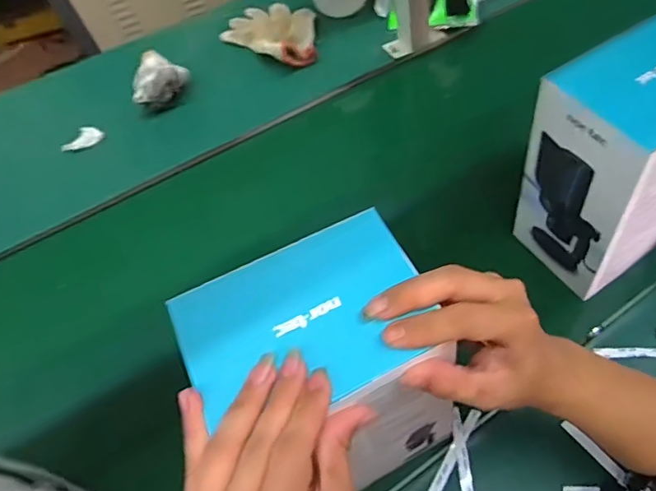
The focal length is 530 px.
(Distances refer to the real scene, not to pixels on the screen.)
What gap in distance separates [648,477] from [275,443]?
0.925ft

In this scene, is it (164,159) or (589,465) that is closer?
(589,465)

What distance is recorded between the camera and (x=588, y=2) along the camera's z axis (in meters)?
1.092

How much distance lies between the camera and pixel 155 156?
0.816 metres

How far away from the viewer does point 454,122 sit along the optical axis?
971 mm

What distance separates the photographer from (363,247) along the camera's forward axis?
0.359m

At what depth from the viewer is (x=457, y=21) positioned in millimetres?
833

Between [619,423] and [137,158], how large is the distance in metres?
0.709

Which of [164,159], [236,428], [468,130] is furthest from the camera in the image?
[468,130]

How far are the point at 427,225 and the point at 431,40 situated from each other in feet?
1.109

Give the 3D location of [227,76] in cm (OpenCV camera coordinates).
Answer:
(-15.1, -26.9, 86.5)

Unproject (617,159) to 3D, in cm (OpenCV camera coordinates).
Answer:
(23.1, -6.8, 38.9)

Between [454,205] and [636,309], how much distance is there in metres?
0.469

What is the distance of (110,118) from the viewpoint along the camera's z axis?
2.795 feet

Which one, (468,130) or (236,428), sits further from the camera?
(468,130)

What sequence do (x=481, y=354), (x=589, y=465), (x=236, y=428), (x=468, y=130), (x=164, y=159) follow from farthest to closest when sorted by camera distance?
(x=468, y=130)
(x=164, y=159)
(x=589, y=465)
(x=481, y=354)
(x=236, y=428)

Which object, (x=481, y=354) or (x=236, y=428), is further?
(x=481, y=354)

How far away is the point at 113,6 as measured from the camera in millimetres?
1712

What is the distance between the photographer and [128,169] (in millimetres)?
811

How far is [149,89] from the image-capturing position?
2.706ft

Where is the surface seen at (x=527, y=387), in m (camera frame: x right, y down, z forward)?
(0.131, 0.093, 0.333)

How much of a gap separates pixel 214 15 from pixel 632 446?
0.971 meters

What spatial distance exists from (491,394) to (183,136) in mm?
645
